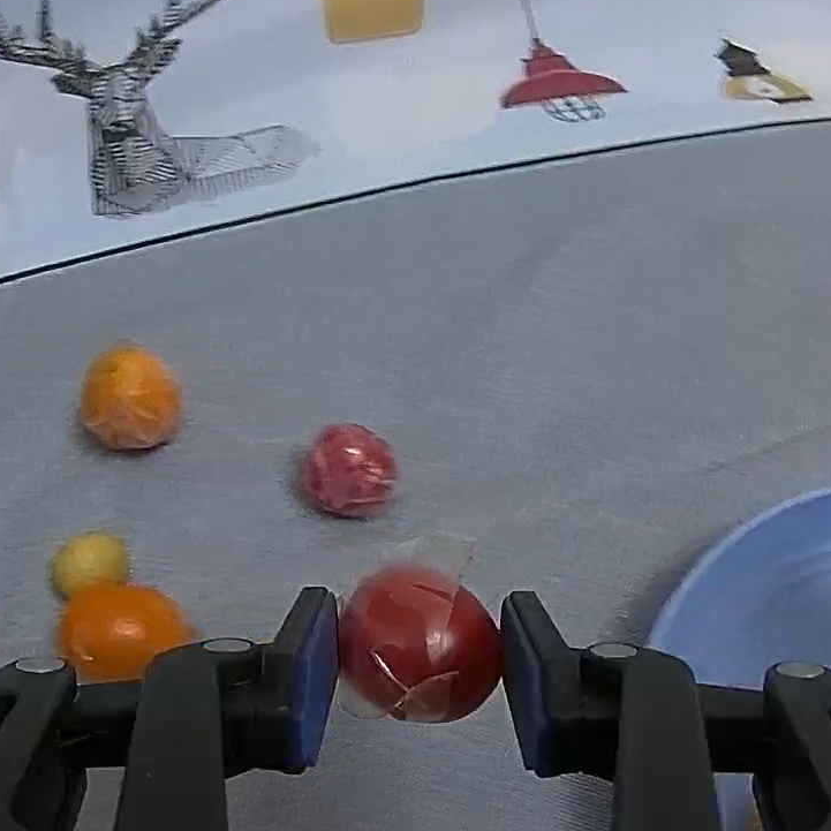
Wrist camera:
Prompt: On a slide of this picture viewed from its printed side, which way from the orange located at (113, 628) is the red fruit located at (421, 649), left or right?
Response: Right.

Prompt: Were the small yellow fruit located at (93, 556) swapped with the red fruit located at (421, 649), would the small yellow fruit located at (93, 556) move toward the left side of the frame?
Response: No.

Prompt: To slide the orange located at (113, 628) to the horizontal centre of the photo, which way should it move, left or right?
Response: Right.

